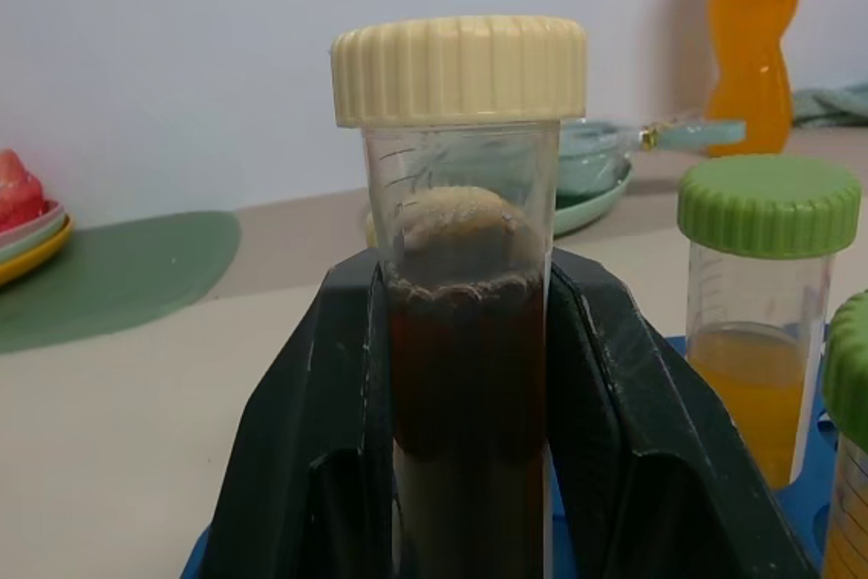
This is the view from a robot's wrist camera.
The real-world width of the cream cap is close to 1 cm.
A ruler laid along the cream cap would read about 3 cm.
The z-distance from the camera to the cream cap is 7 cm.
